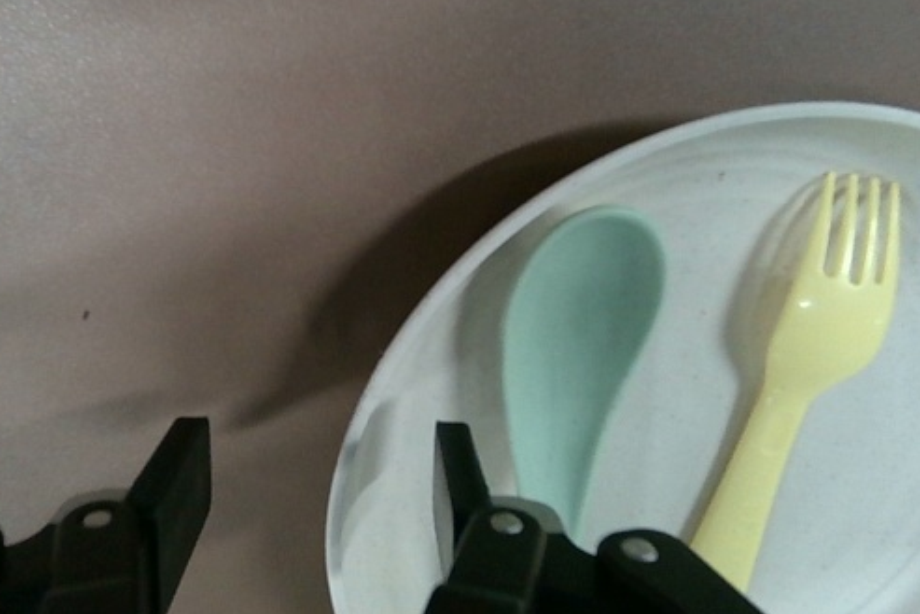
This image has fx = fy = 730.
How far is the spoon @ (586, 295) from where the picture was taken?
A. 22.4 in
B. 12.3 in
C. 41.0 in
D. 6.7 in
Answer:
D
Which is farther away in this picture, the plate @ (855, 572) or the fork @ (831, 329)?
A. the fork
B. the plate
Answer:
B
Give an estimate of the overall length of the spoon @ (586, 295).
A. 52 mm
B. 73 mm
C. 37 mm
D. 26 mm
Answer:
B
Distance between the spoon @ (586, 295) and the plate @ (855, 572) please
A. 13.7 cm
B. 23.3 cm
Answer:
A
